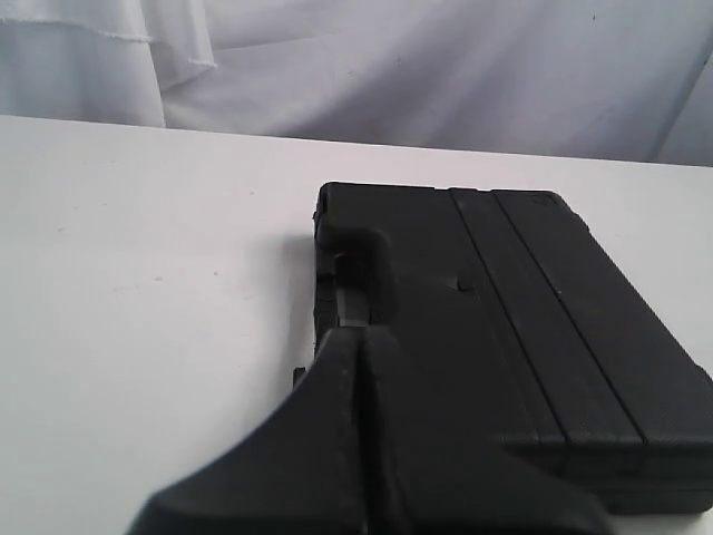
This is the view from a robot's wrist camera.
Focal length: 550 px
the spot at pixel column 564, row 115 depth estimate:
87.1 cm
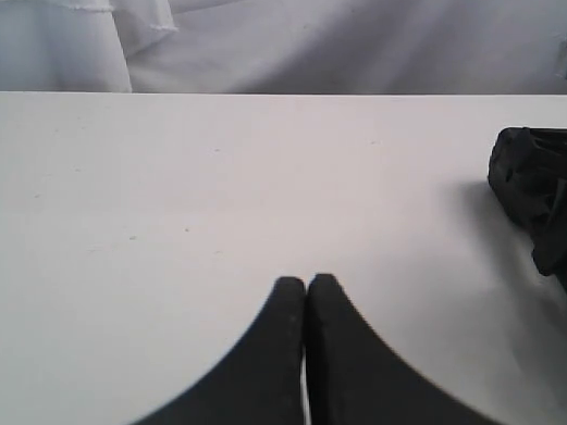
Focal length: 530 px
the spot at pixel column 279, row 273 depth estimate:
39.6 cm
